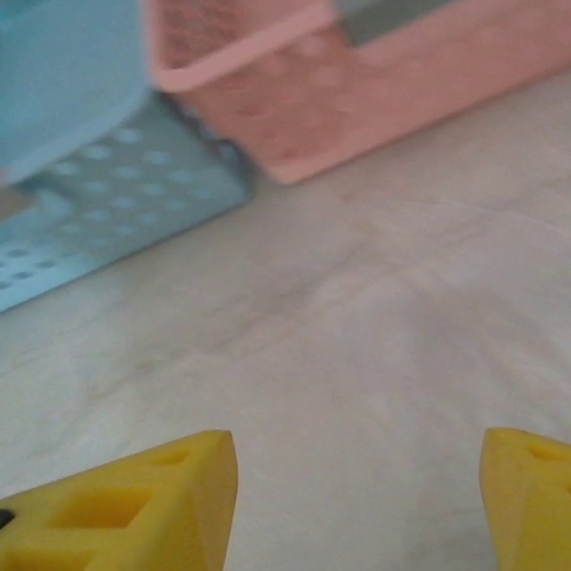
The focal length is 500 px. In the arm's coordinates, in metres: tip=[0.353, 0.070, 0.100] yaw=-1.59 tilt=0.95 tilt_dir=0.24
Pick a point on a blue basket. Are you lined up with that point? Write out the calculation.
Blue basket: at (74, 162)
Going straight down, the gripper lands at: (445, 477)
Error right in the picture ≈ -0.111 m
Error up in the picture ≈ 0.103 m
Picture right, in the arm's axes = (cos(yaw), sin(yaw)) = (cos(-1.59), sin(-1.59)) = (-0.019, -1.000)
Picture up, in the arm's axes = (-sin(yaw), cos(yaw)) = (1.000, -0.019)
Move = error right × picture right + error up × picture up = -0.111 × (-0.019, -1.000) + 0.103 × (1.000, -0.019) = (0.105, 0.109) m
Goal = tip + move = (0.353, 0.070) + (0.105, 0.109) = (0.458, 0.179) m
Length of the move = √(0.105² + 0.109²) = 0.151 m
Lined up (within 0.02 m)? 0.151 ≥ 0.02, so no
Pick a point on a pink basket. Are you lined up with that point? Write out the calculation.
Pink basket: at (457, 60)
Going straight down, the gripper lands at: (445, 477)
Error right in the picture ≈ 0.024 m
Error up in the picture ≈ 0.139 m
Picture right, in the arm's axes = (cos(yaw), sin(yaw)) = (cos(-1.59), sin(-1.59)) = (-0.019, -1.000)
Picture up, in the arm's axes = (-sin(yaw), cos(yaw)) = (1.000, -0.019)
Move = error right × picture right + error up × picture up = 0.024 × (-0.019, -1.000) + 0.139 × (1.000, -0.019) = (0.139, -0.027) m
Goal = tip + move = (0.353, 0.070) + (0.139, -0.027) = (0.492, 0.043) m
Length of the move = √(0.139² + (-0.027)²) = 0.142 m
Lined up (within 0.02 m)? 0.142 ≥ 0.02, so no
